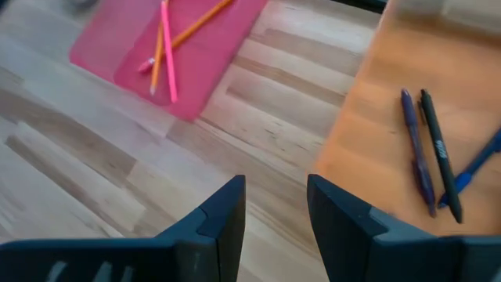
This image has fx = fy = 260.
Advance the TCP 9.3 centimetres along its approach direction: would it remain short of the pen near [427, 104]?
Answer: Yes.
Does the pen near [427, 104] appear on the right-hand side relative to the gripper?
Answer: Yes.
